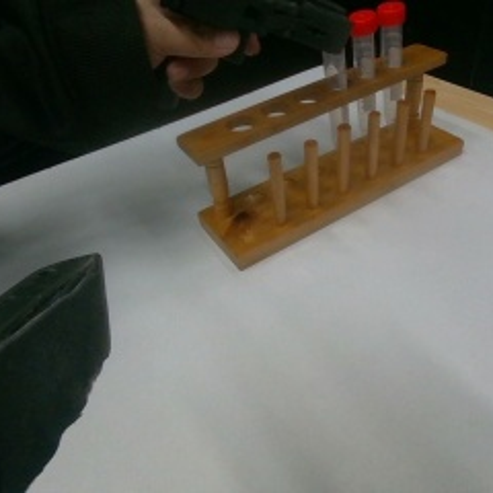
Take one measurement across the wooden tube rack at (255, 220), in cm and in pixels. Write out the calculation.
Real size ≈ 19.2 cm
Edge pixels: (214, 200), (431, 116)
Size in the image = √((431 − 214)² + (200 − 116)²) = 233 px
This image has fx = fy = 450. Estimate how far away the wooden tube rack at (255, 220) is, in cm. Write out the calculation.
Depth = focal length × real size / size in the image = 450 × 19.2 / 233 = 37.1 cm
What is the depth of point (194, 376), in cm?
26.8
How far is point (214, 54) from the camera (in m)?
0.289
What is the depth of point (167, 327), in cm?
29.8
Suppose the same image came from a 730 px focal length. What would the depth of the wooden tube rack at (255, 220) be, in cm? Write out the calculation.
Depth = focal length × real size / size in the image = 730 × 19.2 / 233 = 60.2 cm
